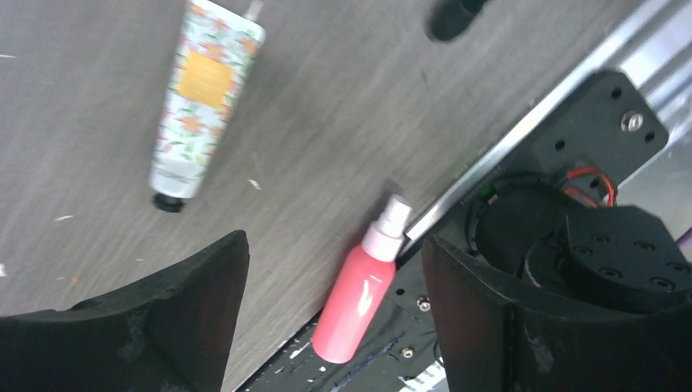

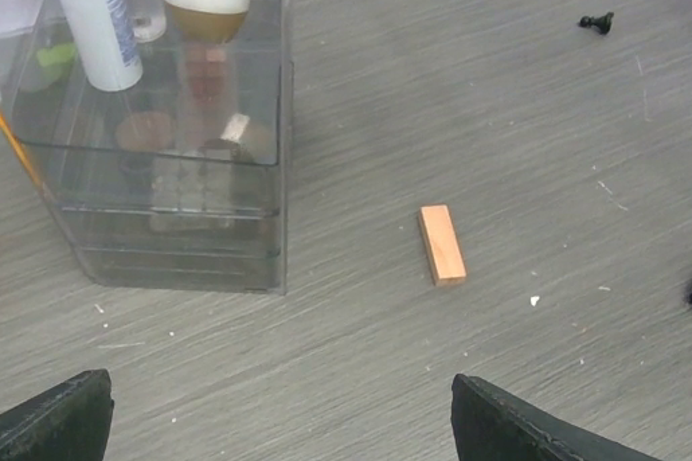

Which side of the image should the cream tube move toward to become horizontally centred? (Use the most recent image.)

right

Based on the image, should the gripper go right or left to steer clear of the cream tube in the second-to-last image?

right

